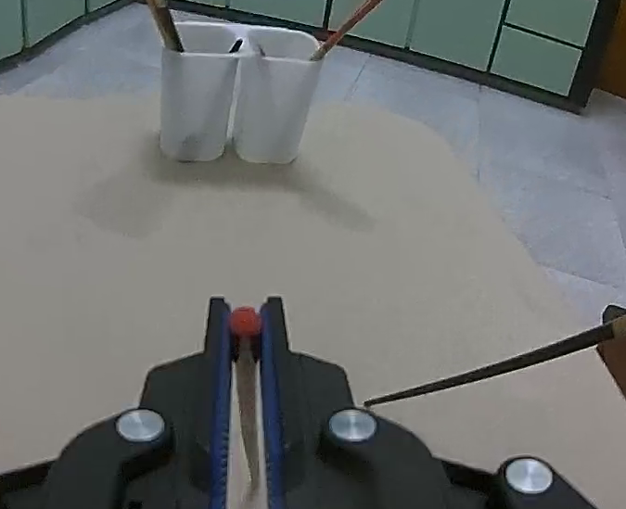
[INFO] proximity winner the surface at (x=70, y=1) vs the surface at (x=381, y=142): the surface at (x=381, y=142)
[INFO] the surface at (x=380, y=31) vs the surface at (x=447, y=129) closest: the surface at (x=447, y=129)
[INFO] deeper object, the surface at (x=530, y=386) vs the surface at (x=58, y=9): the surface at (x=58, y=9)
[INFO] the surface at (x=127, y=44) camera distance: 2.05 metres
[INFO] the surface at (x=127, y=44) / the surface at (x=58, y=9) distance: 0.31 metres
